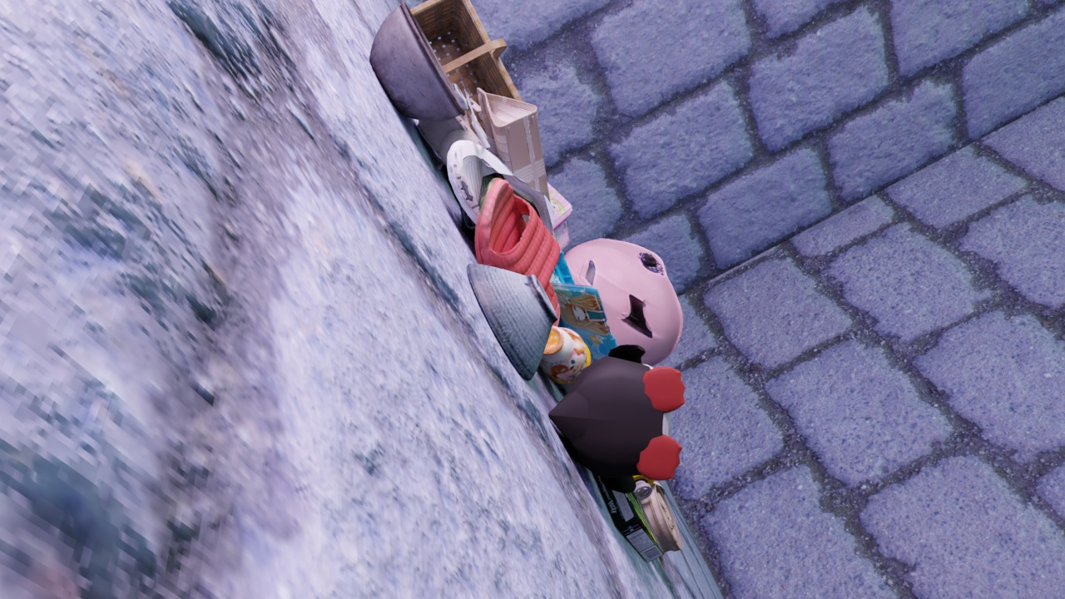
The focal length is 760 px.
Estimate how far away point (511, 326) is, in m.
0.76
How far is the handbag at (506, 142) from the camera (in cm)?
109.5
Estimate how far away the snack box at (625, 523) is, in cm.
94.0
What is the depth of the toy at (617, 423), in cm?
87.6
